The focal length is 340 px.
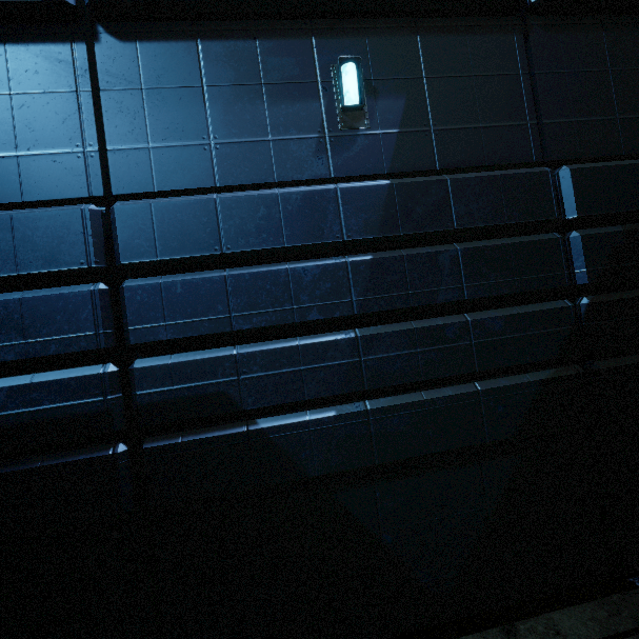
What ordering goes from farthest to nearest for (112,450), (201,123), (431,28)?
(431,28) → (201,123) → (112,450)

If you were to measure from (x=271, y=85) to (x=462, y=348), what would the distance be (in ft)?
14.1

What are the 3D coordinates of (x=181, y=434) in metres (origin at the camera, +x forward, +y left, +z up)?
(3.97, 1.62, -1.36)

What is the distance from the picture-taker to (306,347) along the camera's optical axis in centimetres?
414

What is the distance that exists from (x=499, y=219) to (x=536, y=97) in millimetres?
2146

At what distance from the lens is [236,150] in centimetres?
434

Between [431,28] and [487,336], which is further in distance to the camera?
[431,28]

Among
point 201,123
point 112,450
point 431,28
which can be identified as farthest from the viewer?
point 431,28

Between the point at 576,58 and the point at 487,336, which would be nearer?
the point at 487,336

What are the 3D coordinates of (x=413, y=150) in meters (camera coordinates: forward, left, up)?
(4.65, -1.30, 2.34)

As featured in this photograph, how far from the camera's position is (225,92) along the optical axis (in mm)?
4354

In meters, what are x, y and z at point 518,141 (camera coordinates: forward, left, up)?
(4.86, -2.88, 2.57)

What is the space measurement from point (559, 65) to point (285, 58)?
13.4ft

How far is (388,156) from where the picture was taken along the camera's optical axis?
181 inches

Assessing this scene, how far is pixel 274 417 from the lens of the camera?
4.13m

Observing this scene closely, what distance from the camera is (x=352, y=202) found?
4287 millimetres

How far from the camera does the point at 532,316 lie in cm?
454

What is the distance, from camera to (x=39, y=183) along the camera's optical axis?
4021 millimetres

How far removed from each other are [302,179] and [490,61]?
3.32m

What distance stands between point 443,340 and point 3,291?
5.35 m

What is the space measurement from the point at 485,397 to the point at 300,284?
282 centimetres

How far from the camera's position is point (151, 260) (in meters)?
3.95

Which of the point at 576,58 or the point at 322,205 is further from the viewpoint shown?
the point at 576,58
